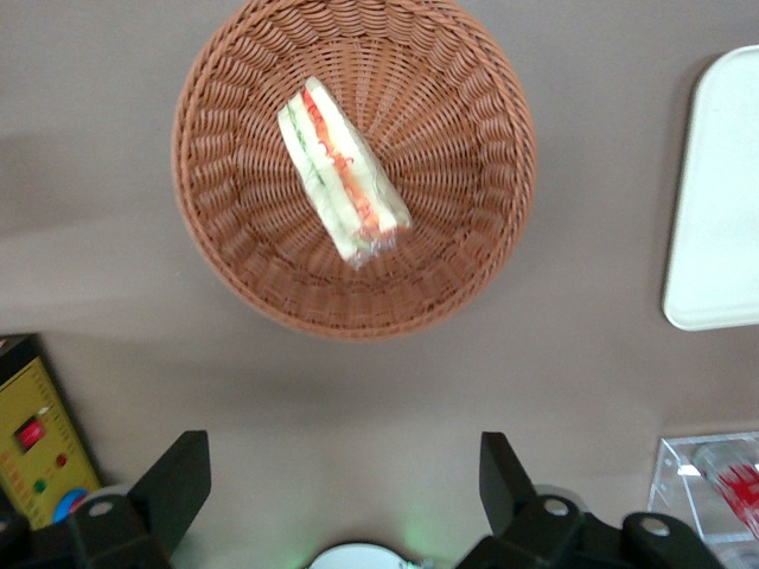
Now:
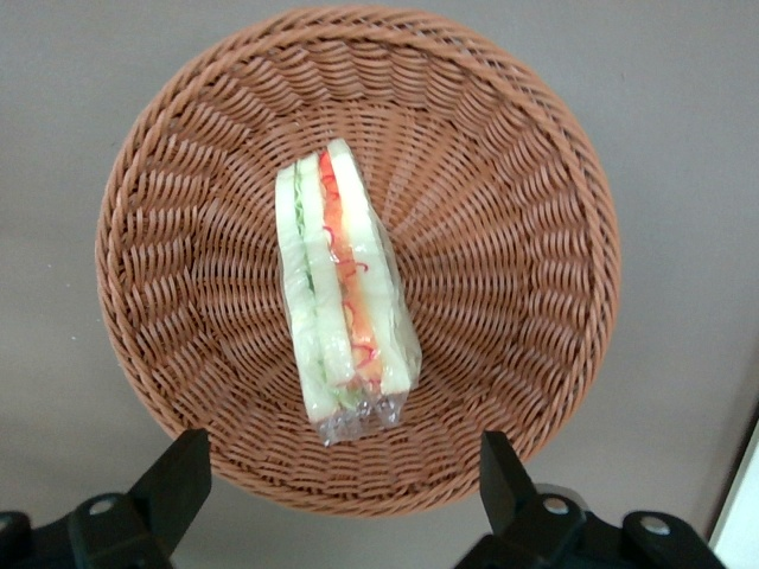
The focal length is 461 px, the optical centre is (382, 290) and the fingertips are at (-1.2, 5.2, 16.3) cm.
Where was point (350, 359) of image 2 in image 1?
[357, 217]
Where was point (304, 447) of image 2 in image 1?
[352, 302]
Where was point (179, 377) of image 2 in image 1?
[257, 275]
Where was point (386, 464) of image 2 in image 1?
[410, 297]
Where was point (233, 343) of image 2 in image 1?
[284, 245]
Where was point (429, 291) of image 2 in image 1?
[406, 167]
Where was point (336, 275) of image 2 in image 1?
[335, 170]
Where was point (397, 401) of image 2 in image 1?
[392, 234]
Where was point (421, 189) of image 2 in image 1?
[379, 95]
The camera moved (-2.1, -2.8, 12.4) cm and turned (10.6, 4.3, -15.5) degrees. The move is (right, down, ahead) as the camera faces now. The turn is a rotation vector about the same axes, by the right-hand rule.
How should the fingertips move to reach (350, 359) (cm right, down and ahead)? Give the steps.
In image 1: (357, 217)
Lens distortion: small
Corrected for the turn = (357, 217) rotated by (-10.6, -4.3, 15.5) degrees = (332, 293)
Parallax in y = 293 - 359 = -66 px
Pixels from centre = 293 - 290 = 3 px
Depth = (focal length · move down - pixels from centre · move ahead) / parallax = (461 · (-2.8) - 3 · 12.4) / (-66) = (-1290.8 - 37.2) / (-66) = -1328 / (-66) = 20.1 cm
Right of the camera = (x - centre x) · depth / focal length = (350 - 382) · 20.1 / 461 = -1.4 cm
Down from the camera = (y - centre y) · depth / focal length = (359 - 290) · 20.1 / 461 = 3.0 cm
Offset = (right, down, depth) - fingertips = (-1.4, 3.0, 20.1) - (-1.2, 5.2, 16.3) = (-0.2, -2.2, 3.8) cm
Between the fingers? no
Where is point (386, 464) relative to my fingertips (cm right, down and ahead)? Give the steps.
In image 1: (410, 297)
Lens distortion: small
Corrected for the turn = (410, 297) rotated by (-10.6, -4.3, 15.5) degrees = (361, 385)
Parallax in y = 385 - 464 = -79 px
Pixels from centre = 385 - 290 = 95 px
Depth = (focal length · move down - pixels from centre · move ahead) / parallax = (461 · (-2.8) - 95 · 12.4) / (-79) = (-1290.8 - 1178) / (-79) = -2468.8 / (-79) = 31.3 cm
Right of the camera = (x - centre x) · depth / focal length = (386 - 382) · 31.3 / 461 = 0.3 cm
Down from the camera = (y - centre y) · depth / focal length = (464 - 290) · 31.3 / 461 = 11.8 cm
Offset = (right, down, depth) - fingertips = (0.3, 11.8, 31.3) - (-1.2, 5.2, 16.3) = (1.5, 6.6, 15.0) cm
Between the fingers? no
